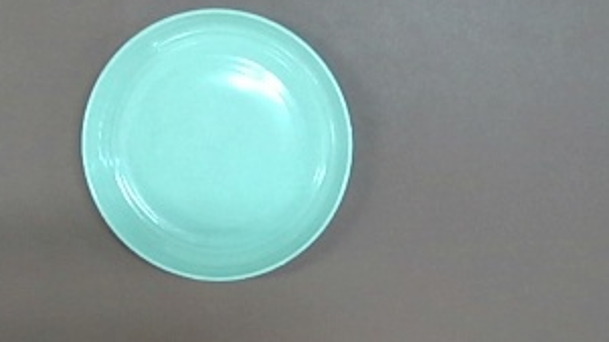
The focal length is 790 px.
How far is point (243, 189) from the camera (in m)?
0.599
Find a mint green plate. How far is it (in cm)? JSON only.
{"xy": [217, 122], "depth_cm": 59.2}
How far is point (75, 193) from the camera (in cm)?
60.5
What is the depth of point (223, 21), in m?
0.565
